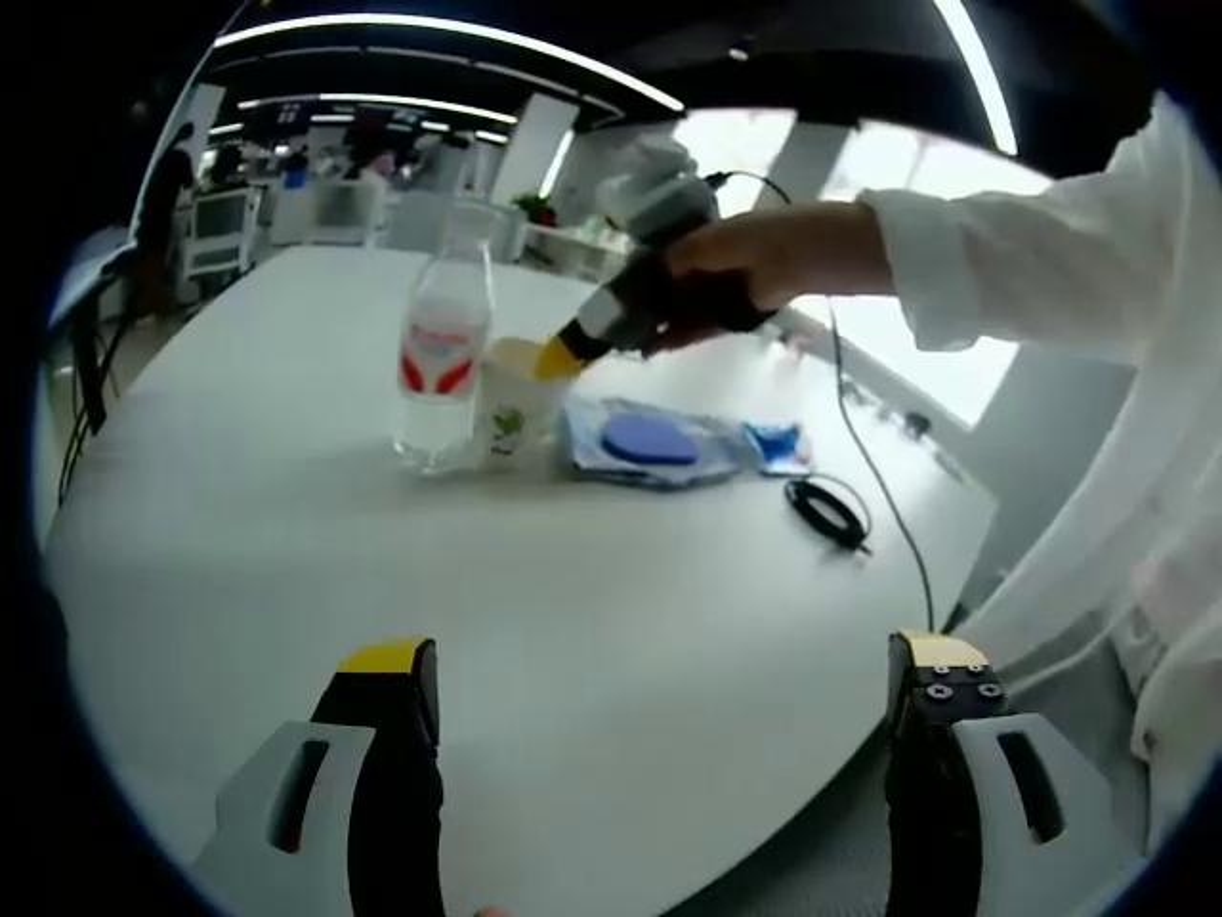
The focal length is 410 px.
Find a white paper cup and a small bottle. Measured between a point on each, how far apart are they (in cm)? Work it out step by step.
White paper cup: at (516, 405), depth ≈ 26.1 cm
Small bottle: at (447, 323), depth ≈ 19.7 cm
Difference in the image plane ≈ 4.6 cm
Depth difference = 26.1 - 19.7 = 6.4 cm
Straight-line distance = sqrt(difference in the image plane^2 + depth difference^2) = sqrt(4.6^2 + 6.4^2) = 7.9 cm
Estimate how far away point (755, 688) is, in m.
0.215
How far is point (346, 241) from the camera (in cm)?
153.1
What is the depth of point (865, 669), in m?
0.256
